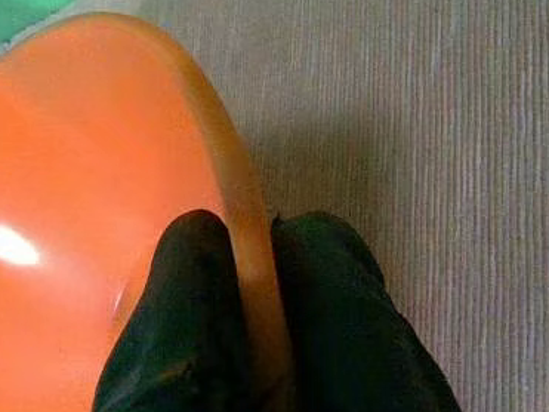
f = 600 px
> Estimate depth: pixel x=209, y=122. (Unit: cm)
8.7
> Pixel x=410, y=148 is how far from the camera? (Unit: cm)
13.1
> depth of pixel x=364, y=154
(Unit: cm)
13.9
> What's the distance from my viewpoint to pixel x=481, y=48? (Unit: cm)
12.3
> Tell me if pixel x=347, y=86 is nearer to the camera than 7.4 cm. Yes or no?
no
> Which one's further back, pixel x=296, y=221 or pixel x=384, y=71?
pixel x=384, y=71
